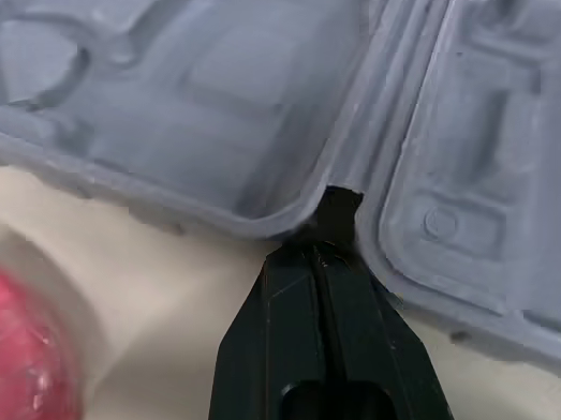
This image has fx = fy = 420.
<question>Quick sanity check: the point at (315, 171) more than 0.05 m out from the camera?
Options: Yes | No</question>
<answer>Yes</answer>
